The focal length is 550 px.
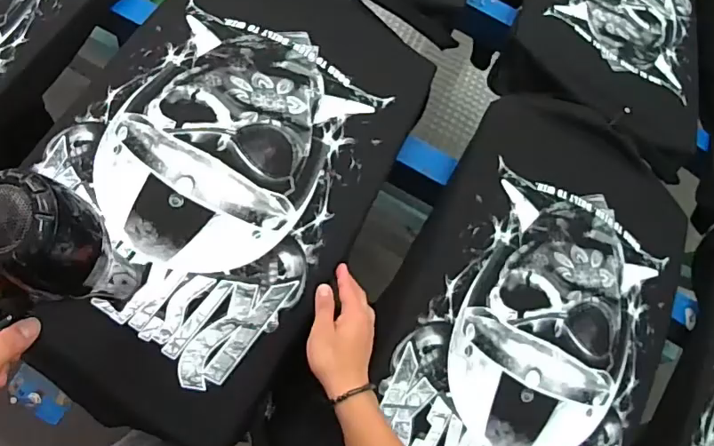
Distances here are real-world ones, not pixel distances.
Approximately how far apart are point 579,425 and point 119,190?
2.195 ft

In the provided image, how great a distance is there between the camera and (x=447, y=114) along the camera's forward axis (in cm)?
172.5

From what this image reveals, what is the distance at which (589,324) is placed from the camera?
70.4 cm

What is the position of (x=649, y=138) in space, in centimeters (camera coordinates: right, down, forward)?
(52.4, -11.3, 85.8)

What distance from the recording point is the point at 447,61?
196.0 cm

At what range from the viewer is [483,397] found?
63.9cm

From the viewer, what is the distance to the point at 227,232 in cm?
63.6

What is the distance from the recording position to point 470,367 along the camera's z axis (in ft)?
2.132

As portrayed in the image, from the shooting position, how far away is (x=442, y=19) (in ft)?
2.819

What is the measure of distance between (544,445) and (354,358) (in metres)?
0.302

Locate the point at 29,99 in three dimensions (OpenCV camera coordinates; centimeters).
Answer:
(-47.7, -17.1, 68.3)

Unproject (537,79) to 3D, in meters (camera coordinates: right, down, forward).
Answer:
(0.306, -0.217, 0.849)

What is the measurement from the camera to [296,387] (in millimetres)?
752

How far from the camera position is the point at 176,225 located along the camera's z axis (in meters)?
0.627
